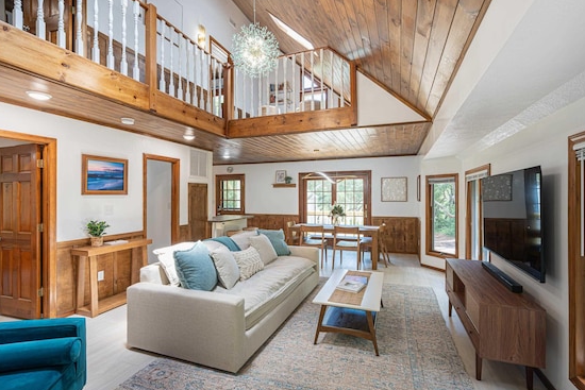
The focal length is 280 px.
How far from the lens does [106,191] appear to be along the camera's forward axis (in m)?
3.64

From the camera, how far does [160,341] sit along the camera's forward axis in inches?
94.1

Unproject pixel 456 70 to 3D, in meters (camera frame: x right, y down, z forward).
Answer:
(1.29, -0.98, 2.17)

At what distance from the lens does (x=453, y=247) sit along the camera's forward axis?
4.97 m

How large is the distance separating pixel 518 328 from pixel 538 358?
0.22m

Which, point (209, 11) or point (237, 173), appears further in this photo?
point (237, 173)

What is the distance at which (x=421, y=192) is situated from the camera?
5.65m

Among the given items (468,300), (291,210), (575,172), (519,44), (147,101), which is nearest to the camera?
(519,44)

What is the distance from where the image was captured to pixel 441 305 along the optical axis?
3.52 meters

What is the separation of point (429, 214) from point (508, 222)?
2.94 meters

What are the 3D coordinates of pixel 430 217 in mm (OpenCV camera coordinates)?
(2666, 426, 5421)

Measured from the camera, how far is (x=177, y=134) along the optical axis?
13.6ft

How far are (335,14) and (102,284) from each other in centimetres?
421

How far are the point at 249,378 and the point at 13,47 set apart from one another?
2.89 metres

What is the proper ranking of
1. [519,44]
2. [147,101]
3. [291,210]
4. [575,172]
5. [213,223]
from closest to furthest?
[519,44] < [575,172] < [147,101] < [213,223] < [291,210]

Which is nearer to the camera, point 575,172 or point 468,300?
point 575,172

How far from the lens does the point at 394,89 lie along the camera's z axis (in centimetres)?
354

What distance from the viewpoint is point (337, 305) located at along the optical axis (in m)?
2.52

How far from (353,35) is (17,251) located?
4396mm

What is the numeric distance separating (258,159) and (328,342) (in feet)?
17.6

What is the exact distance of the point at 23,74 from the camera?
2053 millimetres

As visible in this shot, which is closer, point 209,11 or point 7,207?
point 7,207

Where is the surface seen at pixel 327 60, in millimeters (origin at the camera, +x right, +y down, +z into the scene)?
(552, -2156, 4420)
